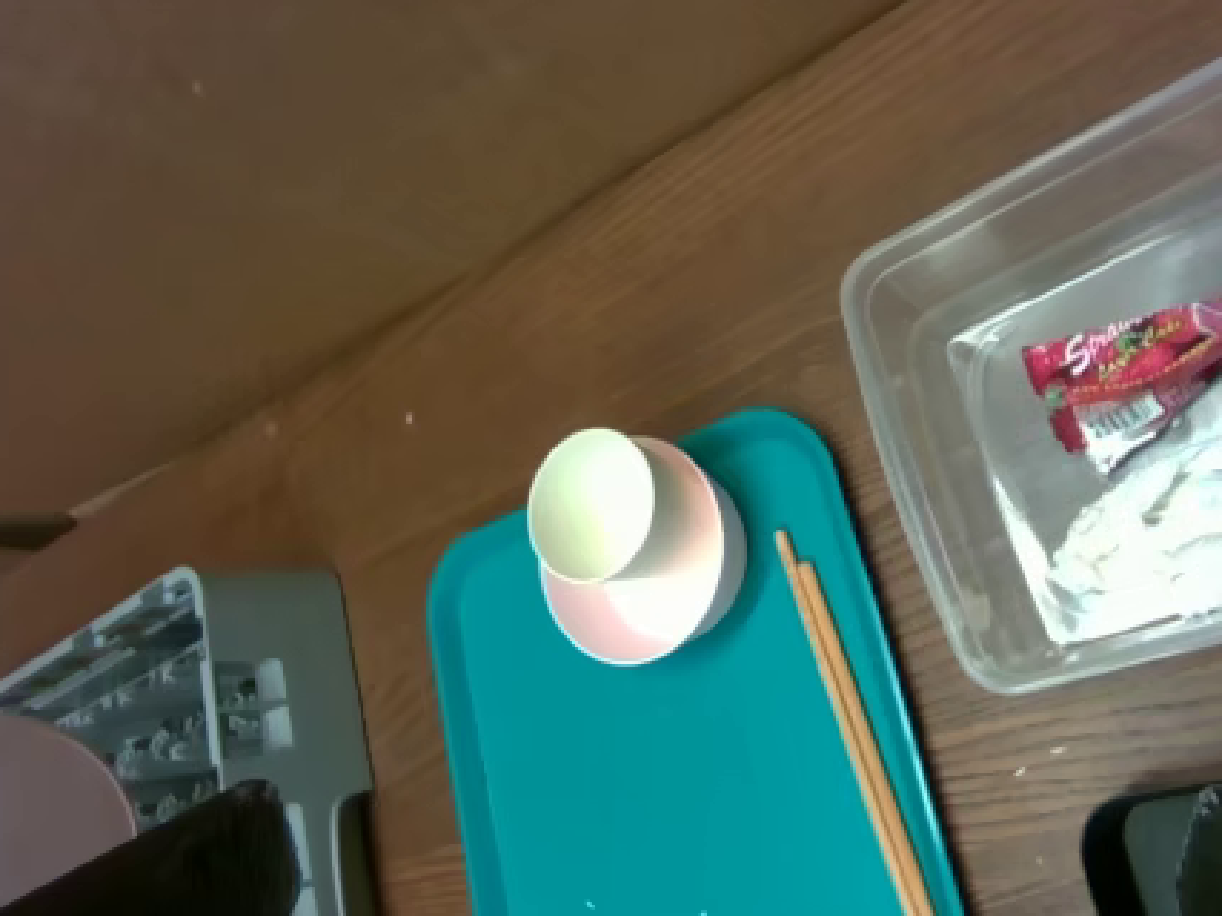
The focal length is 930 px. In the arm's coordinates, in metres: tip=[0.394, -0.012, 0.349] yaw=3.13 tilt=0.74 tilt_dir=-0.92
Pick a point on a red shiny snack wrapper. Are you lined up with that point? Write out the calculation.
Red shiny snack wrapper: at (1120, 373)
Where the gripper would land if it went straight down: (1140, 670)
Gap right in the picture ≈ 0.004 m
Gap up in the picture ≈ 0.122 m
Picture right, in the arm's axes = (cos(yaw), sin(yaw)) = (cos(3.13), sin(3.13)) = (-1.000, 0.012)
Picture up, in the arm's axes = (-sin(yaw), cos(yaw)) = (-0.012, -1.000)
Move = gap right × picture right + gap up × picture up = 0.004 × (-1.000, 0.012) + 0.122 × (-0.012, -1.000) = (-0.005, -0.122) m
Target = tip + move = (0.394, -0.012) + (-0.005, -0.122) = (0.389, -0.134) m
Length of the move = √((-0.005)² + (-0.122)²) = 0.122 m
Lined up (within 0.02 m)? 0.122 ≥ 0.02, so no
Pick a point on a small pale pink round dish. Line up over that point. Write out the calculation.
Small pale pink round dish: at (631, 616)
Where the gripper would land if it went straight down: (1140, 670)
Gap right in the picture ≈ -0.241 m
Gap up in the picture ≈ 0.022 m
Picture right, in the arm's axes = (cos(yaw), sin(yaw)) = (cos(3.13), sin(3.13)) = (-1.000, 0.012)
Picture up, in the arm's axes = (-sin(yaw), cos(yaw)) = (-0.012, -1.000)
Move = gap right × picture right + gap up × picture up = -0.241 × (-1.000, 0.012) + 0.022 × (-0.012, -1.000) = (0.241, -0.025) m
Target = tip + move = (0.394, -0.012) + (0.241, -0.025) = (0.635, -0.037) m
Length of the move = √(0.241² + (-0.025)²) = 0.242 m
Already lined up (within 0.02 m)? 0.242 ≥ 0.02, so no
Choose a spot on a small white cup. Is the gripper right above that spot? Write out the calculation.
Small white cup: at (605, 508)
Where the gripper would land if it went straight down: (1140, 670)
Gap right in the picture ≈ -0.230 m
Gap up in the picture ≈ 0.075 m
Picture right, in the arm's axes = (cos(yaw), sin(yaw)) = (cos(3.13), sin(3.13)) = (-1.000, 0.012)
Picture up, in the arm's axes = (-sin(yaw), cos(yaw)) = (-0.012, -1.000)
Move = gap right × picture right + gap up × picture up = -0.230 × (-1.000, 0.012) + 0.075 × (-0.012, -1.000) = (0.229, -0.078) m
Target = tip + move = (0.394, -0.012) + (0.229, -0.078) = (0.623, -0.090) m
Length of the move = √(0.229² + (-0.078)²) = 0.242 m
Lined up (within 0.02 m)? 0.242 ≥ 0.02, so no
